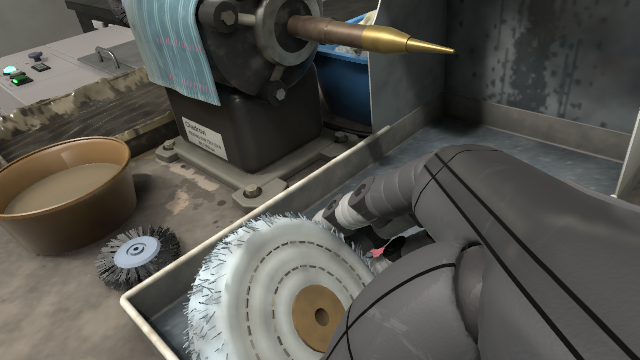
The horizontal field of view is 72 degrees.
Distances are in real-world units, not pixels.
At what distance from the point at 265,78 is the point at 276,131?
0.195ft

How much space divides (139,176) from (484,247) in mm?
439

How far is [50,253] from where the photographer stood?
362mm

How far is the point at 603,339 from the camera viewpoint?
51mm

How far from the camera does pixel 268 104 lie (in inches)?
15.31

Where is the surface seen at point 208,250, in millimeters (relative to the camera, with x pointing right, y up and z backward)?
(-78, -49, -310)

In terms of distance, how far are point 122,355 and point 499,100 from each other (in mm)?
383

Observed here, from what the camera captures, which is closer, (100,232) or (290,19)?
(290,19)

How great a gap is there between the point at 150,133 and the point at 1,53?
7.537ft

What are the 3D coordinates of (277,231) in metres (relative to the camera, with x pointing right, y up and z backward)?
(-0.015, -0.018, -0.152)

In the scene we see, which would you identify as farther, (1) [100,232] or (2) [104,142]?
(2) [104,142]

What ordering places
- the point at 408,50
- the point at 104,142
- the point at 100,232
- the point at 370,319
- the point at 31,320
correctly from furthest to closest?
the point at 104,142
the point at 100,232
the point at 31,320
the point at 408,50
the point at 370,319

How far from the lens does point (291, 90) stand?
0.403 m

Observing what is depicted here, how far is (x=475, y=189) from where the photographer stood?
0.289ft

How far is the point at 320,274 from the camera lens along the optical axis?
155 mm

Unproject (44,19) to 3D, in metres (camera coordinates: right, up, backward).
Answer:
(-1.426, 0.831, -2.302)

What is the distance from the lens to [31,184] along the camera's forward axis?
412mm

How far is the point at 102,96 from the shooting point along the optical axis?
0.620m

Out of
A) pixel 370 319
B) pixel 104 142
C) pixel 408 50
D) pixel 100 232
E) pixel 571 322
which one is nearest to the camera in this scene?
pixel 571 322

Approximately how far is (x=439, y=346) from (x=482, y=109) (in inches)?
16.29

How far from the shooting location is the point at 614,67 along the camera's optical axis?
0.349 metres

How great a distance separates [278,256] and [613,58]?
1.103 feet

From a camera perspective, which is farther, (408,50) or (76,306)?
(76,306)
